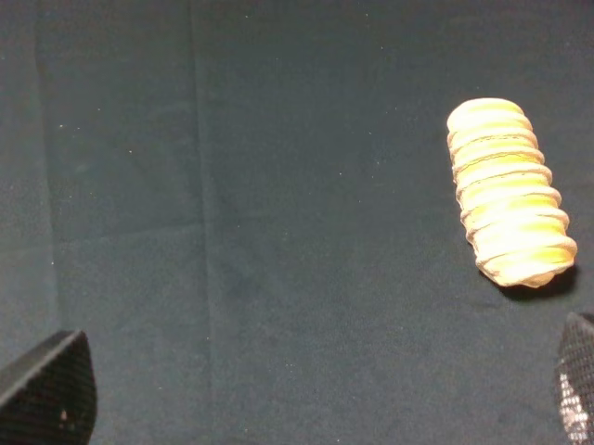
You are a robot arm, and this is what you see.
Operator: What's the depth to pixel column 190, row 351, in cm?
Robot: Roughly 35.5 cm
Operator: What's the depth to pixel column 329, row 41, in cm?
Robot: Roughly 49.2 cm
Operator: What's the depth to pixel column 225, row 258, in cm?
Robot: Roughly 38.7 cm
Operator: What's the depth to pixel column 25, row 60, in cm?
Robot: Roughly 47.8 cm
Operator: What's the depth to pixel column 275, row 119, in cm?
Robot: Roughly 44.8 cm
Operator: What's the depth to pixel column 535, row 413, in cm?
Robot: Roughly 33.6 cm
